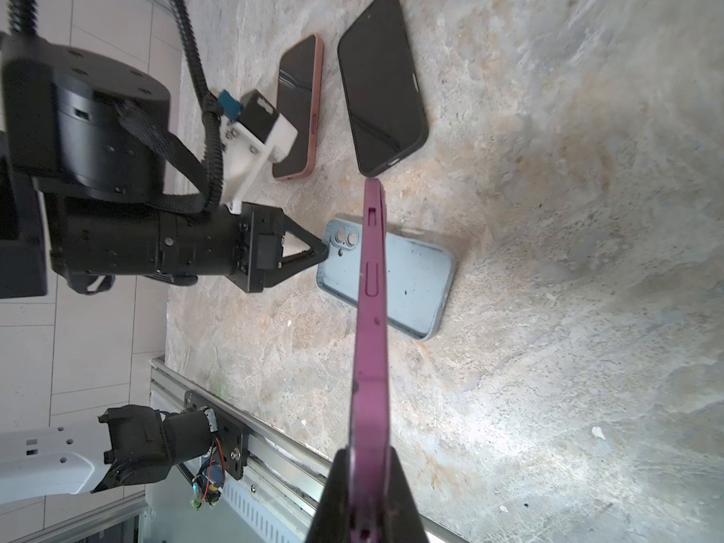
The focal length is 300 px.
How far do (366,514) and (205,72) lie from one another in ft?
2.334

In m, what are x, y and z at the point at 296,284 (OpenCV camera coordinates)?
(-0.081, 0.017, 0.370)

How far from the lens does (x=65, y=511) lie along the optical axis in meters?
0.556

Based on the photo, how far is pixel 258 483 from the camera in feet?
1.239

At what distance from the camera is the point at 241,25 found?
19.82 inches

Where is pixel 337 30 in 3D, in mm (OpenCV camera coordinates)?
(-28, -249, 357)

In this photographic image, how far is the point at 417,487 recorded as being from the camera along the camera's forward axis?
0.247m

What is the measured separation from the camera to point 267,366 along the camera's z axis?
1.296 feet

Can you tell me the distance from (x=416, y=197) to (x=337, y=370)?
18.0cm

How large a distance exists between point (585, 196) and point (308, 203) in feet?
0.880

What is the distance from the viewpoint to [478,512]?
0.216m

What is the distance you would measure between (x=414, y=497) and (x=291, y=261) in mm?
224

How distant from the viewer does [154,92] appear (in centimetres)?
17.8

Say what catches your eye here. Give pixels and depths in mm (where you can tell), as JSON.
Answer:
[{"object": "phone", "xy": [372, 306]}, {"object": "salmon case", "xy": [300, 107], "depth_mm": 371}, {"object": "black case", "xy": [381, 89], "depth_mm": 296}]

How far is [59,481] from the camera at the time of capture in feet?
0.949

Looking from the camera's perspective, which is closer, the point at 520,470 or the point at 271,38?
the point at 520,470

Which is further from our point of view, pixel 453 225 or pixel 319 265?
pixel 319 265

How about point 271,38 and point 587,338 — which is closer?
point 587,338
